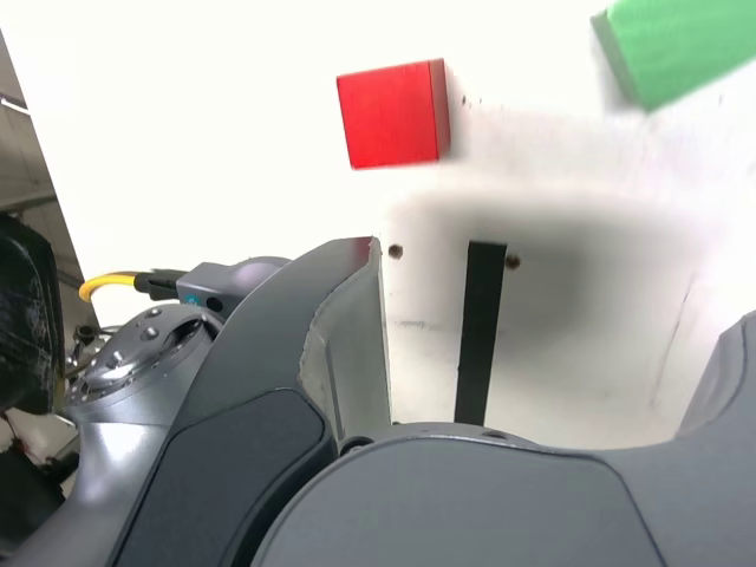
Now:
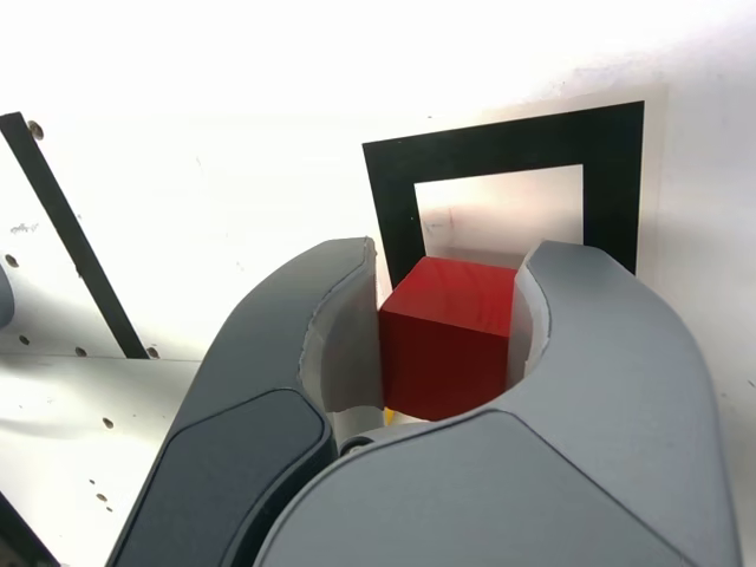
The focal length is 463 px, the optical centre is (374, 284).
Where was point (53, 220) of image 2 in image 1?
[466, 327]
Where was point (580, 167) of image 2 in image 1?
out of view
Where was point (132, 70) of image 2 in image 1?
[665, 252]
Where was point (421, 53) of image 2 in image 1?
out of view
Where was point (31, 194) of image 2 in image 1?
[457, 303]
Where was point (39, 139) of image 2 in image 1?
[508, 269]
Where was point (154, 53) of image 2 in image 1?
[698, 248]
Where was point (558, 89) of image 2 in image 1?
out of view
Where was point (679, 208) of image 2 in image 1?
out of view
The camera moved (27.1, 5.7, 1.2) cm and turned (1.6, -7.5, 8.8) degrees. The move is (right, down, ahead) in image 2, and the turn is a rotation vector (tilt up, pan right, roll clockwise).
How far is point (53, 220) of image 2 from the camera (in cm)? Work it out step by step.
Same point in image 1: (466, 327)
Lens distortion: small
Without the rotation = (466, 327) rotated by (-1.6, 7.5, -8.8) degrees = (538, 322)
Shift in x = 538 - 53 = 485 px
Pixels from centre = 538 - 374 = 164 px
Depth = (focal length * move right - pixels from centre * move ahead) / shift = (463 * 27.1 - 164 * 1.2) / 485 = (12547.3 - 196.8) / 485 = 12350.5 / 485 = 25.5 cm
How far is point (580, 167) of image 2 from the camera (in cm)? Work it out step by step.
Same point in image 1: out of view, so can't triangulate
Estimated depth ≈ 16.1 cm
